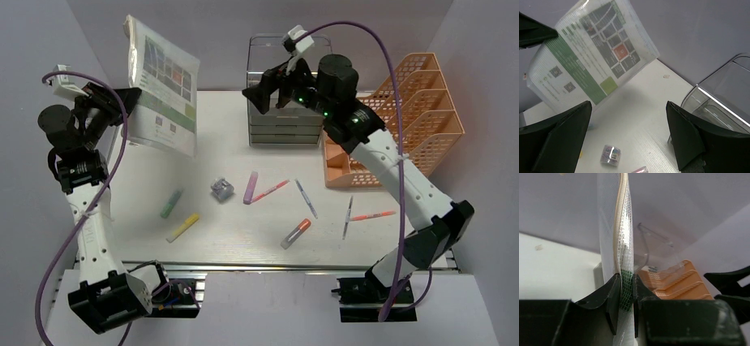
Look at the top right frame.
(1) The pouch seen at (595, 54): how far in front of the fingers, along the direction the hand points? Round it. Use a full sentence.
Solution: In the pointing direction, the distance still to close between the jaws and the pouch seen at (595, 54) is 20 centimetres.
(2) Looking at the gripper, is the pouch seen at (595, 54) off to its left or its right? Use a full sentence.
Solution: Compared with the jaws, the pouch seen at (595, 54) is off to the left.
